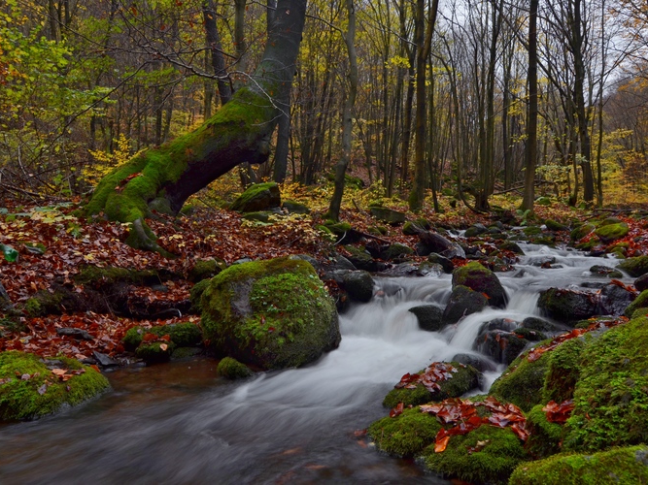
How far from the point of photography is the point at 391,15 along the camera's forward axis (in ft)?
88.4

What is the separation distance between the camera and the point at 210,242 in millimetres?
9505

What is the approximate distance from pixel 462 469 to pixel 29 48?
40.1 ft

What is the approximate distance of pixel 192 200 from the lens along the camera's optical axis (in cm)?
1532

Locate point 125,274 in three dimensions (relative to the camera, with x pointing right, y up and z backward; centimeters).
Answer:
(-336, -53, -753)

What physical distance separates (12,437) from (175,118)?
73.3ft

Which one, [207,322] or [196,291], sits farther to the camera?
[196,291]

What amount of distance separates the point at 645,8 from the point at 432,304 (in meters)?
19.3

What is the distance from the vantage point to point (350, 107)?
1241 centimetres

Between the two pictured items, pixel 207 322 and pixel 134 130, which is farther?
pixel 134 130

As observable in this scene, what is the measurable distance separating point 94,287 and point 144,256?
46.4 inches

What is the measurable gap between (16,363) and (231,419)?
2.30m

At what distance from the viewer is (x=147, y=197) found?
31.5ft

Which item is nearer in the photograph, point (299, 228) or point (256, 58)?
point (299, 228)

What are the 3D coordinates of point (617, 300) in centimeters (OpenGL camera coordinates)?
(472, -93, -703)

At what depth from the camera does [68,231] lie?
789 cm

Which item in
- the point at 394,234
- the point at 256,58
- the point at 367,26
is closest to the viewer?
the point at 394,234

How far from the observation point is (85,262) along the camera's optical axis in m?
7.30

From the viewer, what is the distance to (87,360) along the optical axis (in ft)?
18.7

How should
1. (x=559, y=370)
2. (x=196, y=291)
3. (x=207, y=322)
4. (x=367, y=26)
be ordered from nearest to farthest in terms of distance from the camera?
1. (x=559, y=370)
2. (x=207, y=322)
3. (x=196, y=291)
4. (x=367, y=26)

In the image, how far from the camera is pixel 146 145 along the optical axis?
20432mm

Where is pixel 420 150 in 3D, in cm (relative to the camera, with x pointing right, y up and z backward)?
(373, 356, -1707)

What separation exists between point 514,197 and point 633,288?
22.3 metres
